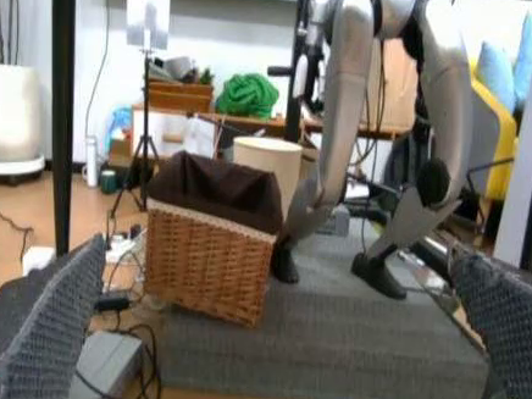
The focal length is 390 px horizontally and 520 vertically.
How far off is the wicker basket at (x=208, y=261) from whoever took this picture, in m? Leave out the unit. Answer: 0.940
